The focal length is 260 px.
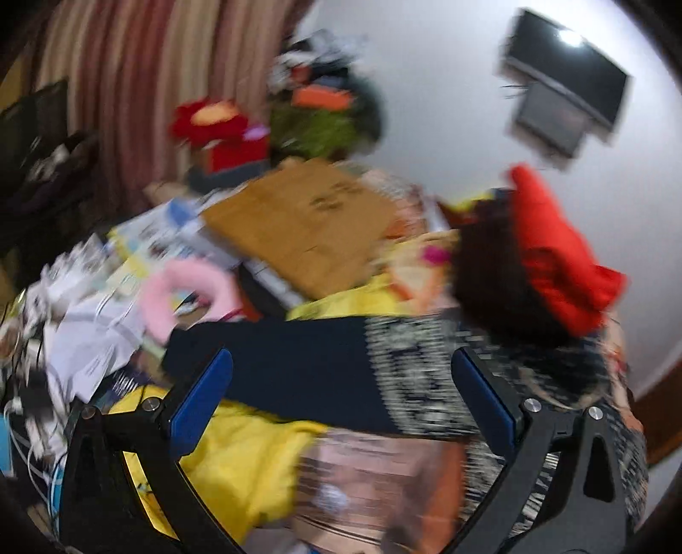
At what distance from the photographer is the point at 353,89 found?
1134 millimetres

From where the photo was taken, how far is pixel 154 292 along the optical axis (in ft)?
1.172

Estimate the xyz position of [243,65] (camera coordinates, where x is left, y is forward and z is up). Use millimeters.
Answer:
(523, 1015, 1148)

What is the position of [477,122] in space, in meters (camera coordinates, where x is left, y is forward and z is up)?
(-0.756, 1.101, 0.831)

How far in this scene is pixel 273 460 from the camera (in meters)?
0.164

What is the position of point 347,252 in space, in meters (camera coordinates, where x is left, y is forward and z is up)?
(-0.017, 0.498, 0.044)

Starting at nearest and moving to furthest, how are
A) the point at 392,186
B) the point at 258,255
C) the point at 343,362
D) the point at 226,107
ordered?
the point at 343,362 → the point at 258,255 → the point at 226,107 → the point at 392,186

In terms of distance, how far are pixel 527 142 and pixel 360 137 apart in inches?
41.28

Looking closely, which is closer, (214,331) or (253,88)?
(214,331)

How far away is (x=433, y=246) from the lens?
0.512 meters

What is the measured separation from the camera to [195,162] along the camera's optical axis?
0.732 m

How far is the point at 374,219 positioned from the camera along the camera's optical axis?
23.91 inches

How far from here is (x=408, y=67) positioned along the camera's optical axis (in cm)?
113.9

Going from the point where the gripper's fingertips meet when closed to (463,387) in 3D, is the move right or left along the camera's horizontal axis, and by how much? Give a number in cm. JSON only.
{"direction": "right", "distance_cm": 5.5}

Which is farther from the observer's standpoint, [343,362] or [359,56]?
[359,56]

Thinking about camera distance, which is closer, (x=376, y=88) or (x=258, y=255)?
(x=258, y=255)

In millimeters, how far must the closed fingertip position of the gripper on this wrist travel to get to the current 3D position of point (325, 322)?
150

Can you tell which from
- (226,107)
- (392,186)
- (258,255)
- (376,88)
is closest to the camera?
(258,255)

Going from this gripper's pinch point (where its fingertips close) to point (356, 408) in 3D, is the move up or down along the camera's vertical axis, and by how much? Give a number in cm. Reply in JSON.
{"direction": "down", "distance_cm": 8.1}

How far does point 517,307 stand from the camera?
0.291 metres

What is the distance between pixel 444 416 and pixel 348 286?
284 mm

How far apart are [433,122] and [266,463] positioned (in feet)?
5.275

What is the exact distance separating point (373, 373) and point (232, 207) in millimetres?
408

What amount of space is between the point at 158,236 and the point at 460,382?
1.846 ft

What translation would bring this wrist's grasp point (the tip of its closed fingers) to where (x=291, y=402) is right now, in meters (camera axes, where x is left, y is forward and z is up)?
(0.042, 0.082, -0.079)

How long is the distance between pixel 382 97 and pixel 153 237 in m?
1.399

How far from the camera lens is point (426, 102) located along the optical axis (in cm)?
120.4
